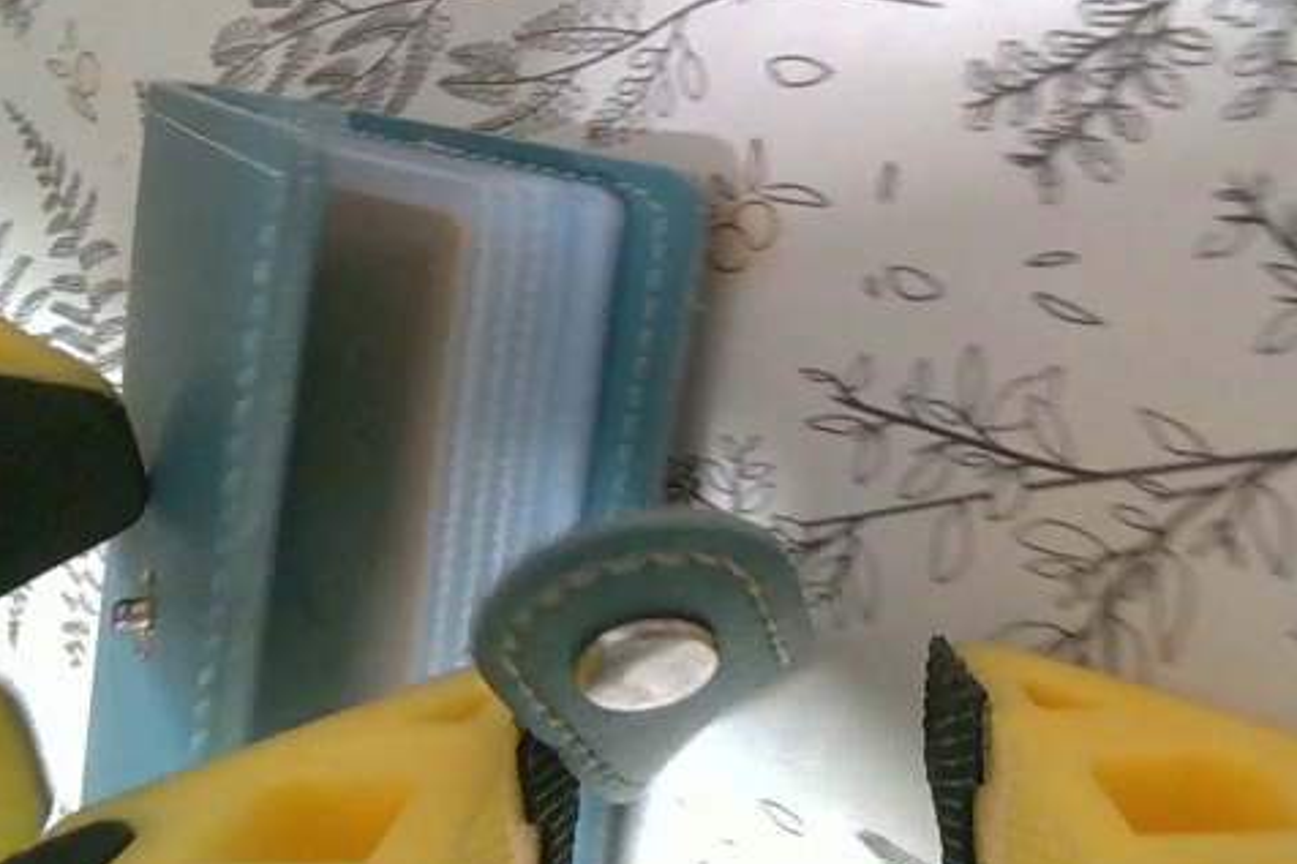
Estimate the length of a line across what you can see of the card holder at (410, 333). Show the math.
Actual span ≈ 5.6 cm
Edge pixels: (142, 444), (658, 492)
Apparent span = √((658 - 142)² + (492 - 444)²) = 518 px
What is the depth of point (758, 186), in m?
0.106
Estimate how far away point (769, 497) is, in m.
0.106
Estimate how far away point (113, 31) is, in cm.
16.9
